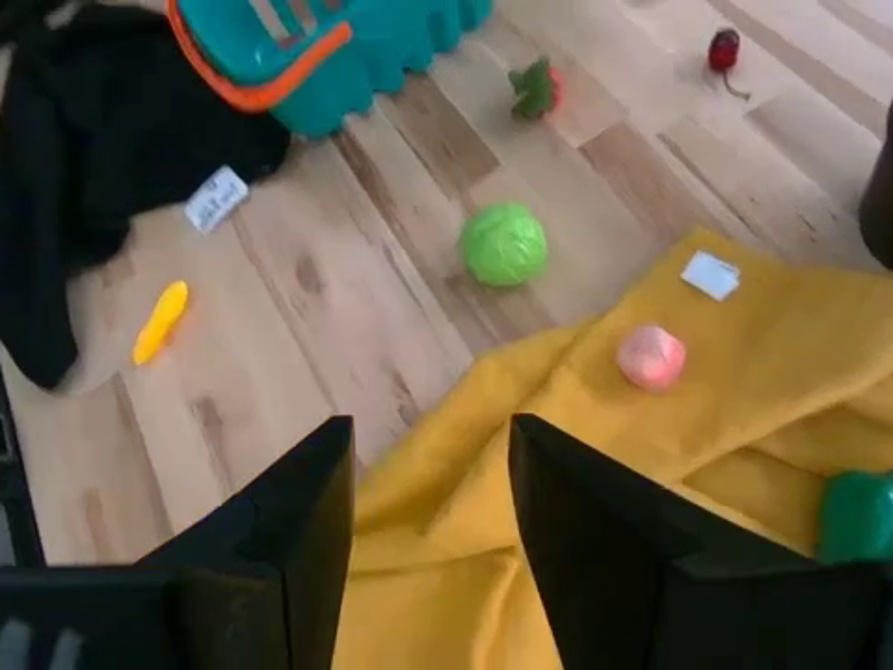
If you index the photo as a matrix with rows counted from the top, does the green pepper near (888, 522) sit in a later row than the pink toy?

yes

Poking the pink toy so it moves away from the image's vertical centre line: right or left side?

left

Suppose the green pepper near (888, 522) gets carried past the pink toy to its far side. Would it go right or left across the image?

left

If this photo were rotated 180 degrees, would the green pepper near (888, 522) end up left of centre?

yes

